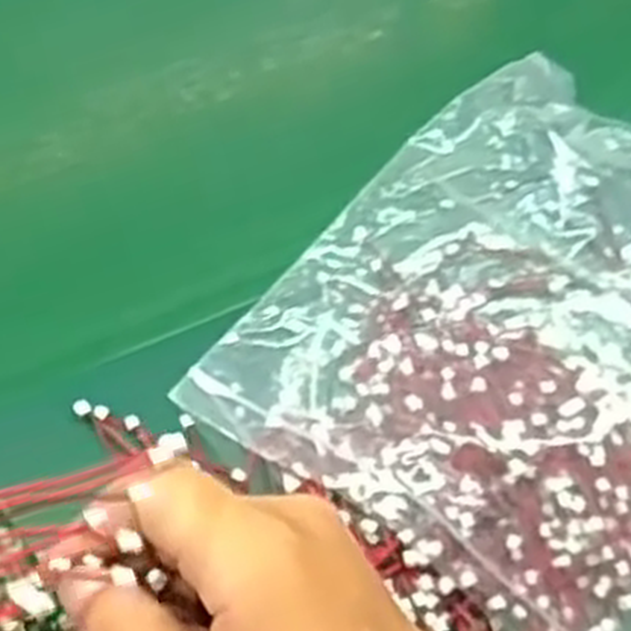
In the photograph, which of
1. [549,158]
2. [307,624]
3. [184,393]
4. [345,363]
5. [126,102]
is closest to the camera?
[307,624]

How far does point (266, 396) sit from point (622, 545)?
0.132m

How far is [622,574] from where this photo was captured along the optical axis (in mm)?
387

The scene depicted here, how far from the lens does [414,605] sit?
36.2 centimetres

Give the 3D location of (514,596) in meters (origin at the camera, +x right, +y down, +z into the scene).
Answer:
(0.065, 0.092, 0.369)

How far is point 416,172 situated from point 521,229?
49 mm

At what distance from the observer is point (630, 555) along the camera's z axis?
391 millimetres

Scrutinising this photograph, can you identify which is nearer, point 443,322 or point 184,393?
point 184,393

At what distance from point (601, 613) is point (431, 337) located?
0.372 ft

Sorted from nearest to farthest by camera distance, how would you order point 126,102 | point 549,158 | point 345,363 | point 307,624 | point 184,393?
point 307,624, point 184,393, point 345,363, point 549,158, point 126,102

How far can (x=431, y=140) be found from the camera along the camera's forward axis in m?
0.482

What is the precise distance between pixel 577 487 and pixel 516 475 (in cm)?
2.2

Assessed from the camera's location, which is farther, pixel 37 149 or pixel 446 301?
pixel 37 149

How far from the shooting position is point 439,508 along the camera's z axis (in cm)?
37.2

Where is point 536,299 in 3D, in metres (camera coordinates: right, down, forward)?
(0.085, -0.006, 0.450)

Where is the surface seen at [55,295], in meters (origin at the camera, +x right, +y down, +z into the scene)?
(-0.211, -0.017, 0.916)

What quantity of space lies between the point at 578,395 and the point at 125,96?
51.7 cm

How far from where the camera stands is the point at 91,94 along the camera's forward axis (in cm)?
83.2

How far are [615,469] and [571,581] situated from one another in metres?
0.044

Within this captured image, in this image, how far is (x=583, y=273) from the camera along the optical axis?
461 mm

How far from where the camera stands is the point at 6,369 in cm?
94.8

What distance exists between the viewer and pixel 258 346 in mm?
398

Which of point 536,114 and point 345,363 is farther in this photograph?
point 536,114
